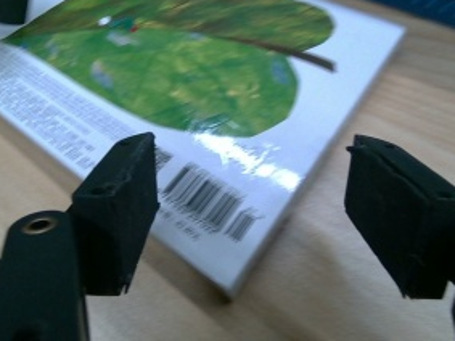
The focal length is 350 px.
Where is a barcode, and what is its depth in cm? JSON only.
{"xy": [198, 193], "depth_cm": 10.6}
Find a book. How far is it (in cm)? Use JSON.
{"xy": [168, 47], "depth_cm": 15.7}
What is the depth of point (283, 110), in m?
0.134
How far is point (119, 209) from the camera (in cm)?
7.0
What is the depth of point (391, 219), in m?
0.078
